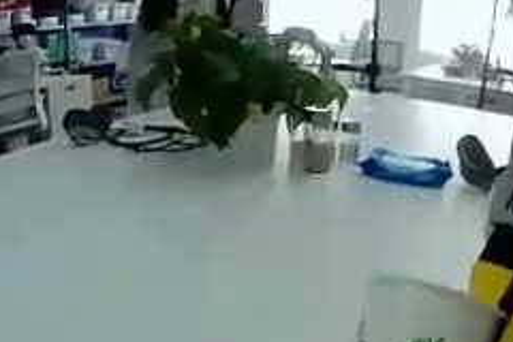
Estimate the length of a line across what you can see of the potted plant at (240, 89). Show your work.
Real size ≈ 23.3 cm
Edge pixels: (209, 143), (271, 37)
Size in pixels = √((271 − 209)² + (143 − 37)²) = 123 px
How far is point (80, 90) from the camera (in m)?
2.846
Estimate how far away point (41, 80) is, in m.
2.600
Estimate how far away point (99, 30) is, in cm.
501.9
